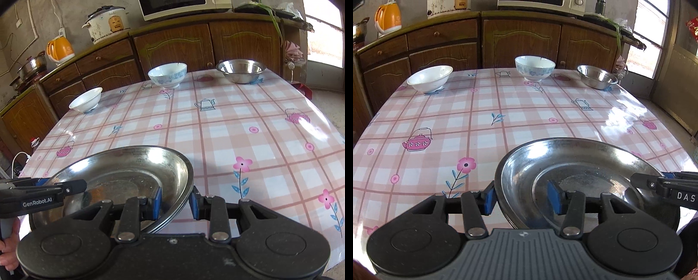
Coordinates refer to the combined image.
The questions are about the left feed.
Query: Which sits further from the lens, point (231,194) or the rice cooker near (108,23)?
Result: The rice cooker near (108,23)
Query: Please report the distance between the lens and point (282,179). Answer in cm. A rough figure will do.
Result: Around 19 cm
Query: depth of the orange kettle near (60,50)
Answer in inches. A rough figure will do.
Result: Around 29 in
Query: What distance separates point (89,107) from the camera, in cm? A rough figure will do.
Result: Around 53 cm
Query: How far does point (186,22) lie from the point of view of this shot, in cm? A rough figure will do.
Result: Around 57 cm
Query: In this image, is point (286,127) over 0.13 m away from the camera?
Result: Yes
